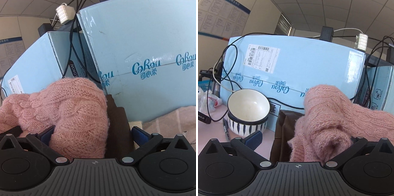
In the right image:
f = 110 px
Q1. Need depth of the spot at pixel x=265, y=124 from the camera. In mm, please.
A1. 268 mm

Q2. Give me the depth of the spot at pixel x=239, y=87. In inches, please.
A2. 13.8 in

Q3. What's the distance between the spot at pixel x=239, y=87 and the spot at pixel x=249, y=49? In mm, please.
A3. 132 mm

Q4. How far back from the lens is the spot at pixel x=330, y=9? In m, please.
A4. 1.936 m

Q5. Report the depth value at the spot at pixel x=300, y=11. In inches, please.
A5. 93.9 in

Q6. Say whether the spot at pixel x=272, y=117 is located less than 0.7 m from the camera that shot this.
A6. yep

